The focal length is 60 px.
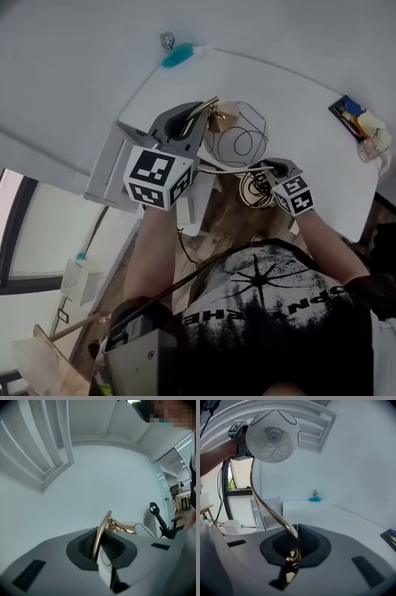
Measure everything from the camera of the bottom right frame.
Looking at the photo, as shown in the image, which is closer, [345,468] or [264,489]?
[345,468]

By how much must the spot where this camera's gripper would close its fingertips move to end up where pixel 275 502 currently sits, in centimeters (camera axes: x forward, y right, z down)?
(59.9, -28.2, 0.6)

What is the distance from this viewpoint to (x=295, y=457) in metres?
0.74

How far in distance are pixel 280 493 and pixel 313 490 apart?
51.8cm

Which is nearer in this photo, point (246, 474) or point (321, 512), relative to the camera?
point (321, 512)

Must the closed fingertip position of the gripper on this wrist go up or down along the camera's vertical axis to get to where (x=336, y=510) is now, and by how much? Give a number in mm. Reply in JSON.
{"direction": "down", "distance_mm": 74}

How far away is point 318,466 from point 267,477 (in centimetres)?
80.2

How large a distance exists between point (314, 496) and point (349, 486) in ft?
1.65

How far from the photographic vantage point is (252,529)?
0.98 m

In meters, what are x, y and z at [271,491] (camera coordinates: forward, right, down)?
(0.760, -0.373, -0.093)

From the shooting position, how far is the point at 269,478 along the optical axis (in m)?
0.72

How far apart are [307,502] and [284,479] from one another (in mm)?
453

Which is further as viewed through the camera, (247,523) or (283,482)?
(247,523)

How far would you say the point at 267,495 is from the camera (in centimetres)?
75.6

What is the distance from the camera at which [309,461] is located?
80.0 cm

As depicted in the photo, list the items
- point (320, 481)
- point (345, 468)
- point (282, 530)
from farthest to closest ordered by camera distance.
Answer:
1. point (320, 481)
2. point (345, 468)
3. point (282, 530)

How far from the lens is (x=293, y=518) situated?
399 millimetres

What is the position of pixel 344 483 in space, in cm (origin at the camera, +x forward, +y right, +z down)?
(50.0, 48.6, -15.2)

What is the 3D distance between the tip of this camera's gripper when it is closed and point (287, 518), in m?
0.30

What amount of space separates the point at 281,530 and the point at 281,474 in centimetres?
79.6

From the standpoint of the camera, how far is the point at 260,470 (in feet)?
2.15

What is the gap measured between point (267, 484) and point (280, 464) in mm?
333

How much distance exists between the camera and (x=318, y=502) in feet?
2.58

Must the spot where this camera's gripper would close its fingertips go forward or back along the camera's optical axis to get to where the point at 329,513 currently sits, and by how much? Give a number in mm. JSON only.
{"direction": "forward", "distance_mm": 353}

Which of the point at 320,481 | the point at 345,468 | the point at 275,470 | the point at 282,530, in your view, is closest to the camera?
the point at 282,530

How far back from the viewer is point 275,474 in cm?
73.0

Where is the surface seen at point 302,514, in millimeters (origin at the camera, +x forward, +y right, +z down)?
(457, 33, 132)
